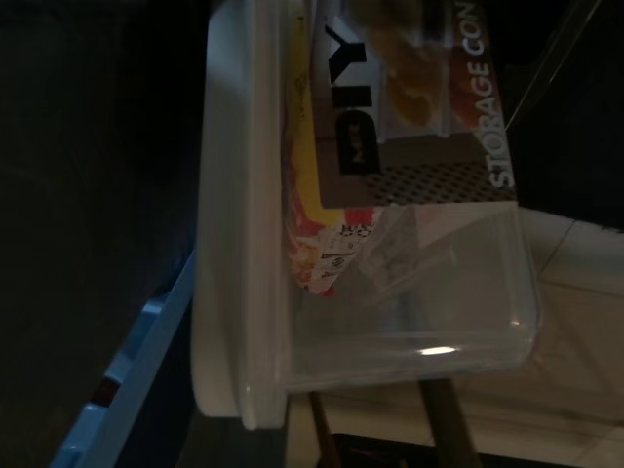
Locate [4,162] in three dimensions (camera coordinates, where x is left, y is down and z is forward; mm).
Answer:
(62, -15, 76)

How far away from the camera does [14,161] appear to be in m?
0.10

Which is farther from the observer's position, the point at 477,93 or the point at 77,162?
the point at 77,162

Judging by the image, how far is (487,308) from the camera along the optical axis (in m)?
0.06

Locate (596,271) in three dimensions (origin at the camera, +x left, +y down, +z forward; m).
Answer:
(-0.647, 0.072, 0.876)

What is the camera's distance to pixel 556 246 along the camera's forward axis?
2.784ft

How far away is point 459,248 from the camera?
66 mm

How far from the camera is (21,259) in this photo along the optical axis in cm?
7.8

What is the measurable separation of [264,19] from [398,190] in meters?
0.03

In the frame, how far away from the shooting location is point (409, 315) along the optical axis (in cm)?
6.5

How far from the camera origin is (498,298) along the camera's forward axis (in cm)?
6.4

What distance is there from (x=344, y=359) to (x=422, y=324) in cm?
1.4

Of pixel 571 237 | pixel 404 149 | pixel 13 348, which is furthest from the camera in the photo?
pixel 571 237

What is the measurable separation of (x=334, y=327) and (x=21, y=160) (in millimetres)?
96

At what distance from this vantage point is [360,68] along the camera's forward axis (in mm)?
60

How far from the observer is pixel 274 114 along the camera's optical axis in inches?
2.33

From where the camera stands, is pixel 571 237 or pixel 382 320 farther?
pixel 571 237

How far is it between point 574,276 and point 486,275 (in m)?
1.00

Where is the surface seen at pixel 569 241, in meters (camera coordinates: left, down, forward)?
(-0.563, 0.003, 0.841)

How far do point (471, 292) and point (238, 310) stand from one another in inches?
1.50

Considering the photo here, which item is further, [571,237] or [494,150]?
[571,237]

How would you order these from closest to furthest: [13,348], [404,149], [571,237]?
[404,149] < [13,348] < [571,237]

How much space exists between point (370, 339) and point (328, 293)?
10 millimetres
